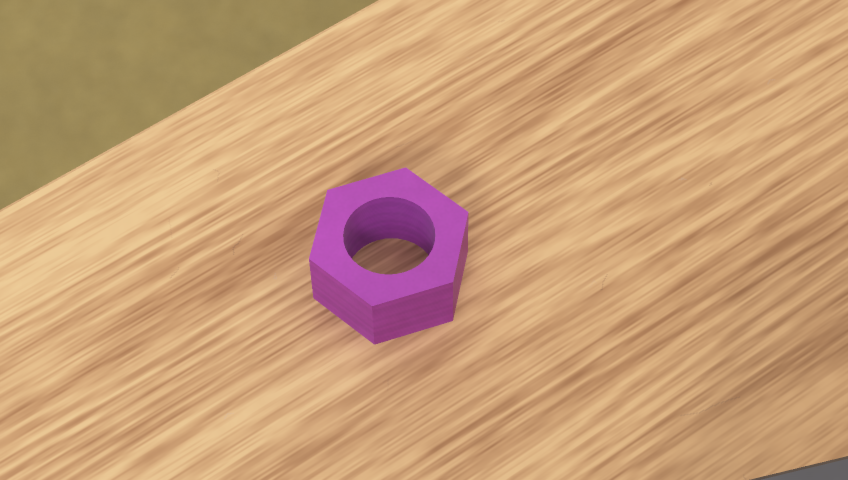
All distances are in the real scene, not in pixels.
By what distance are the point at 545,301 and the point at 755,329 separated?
0.047 metres

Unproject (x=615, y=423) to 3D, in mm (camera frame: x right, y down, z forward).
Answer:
(41, 40, 422)

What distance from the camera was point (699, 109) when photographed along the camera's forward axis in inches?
18.39

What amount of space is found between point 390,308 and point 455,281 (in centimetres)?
1.6

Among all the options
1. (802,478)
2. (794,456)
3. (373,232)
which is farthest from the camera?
(373,232)

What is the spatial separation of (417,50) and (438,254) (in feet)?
0.237

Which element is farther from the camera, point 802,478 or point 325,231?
point 325,231

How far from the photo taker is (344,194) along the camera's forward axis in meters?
0.434

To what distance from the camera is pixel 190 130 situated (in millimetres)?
465

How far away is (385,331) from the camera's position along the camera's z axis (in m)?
0.429

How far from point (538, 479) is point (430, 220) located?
6.2cm

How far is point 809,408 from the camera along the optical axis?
423mm

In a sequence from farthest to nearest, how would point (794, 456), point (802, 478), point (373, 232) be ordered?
point (373, 232)
point (794, 456)
point (802, 478)

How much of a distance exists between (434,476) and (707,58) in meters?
0.131

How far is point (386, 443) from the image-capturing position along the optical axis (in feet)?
1.377

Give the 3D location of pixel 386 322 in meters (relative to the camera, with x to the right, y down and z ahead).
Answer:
(-0.008, 0.018, 0.426)

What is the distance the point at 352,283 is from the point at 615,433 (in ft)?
0.215

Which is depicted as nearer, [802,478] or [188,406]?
[802,478]

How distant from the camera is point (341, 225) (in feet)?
1.410

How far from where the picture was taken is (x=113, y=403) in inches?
16.76

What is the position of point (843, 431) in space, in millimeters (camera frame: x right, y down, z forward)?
(91, 41, 420)

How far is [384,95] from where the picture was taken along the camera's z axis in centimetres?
47.0

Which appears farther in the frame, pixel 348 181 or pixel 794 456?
pixel 348 181
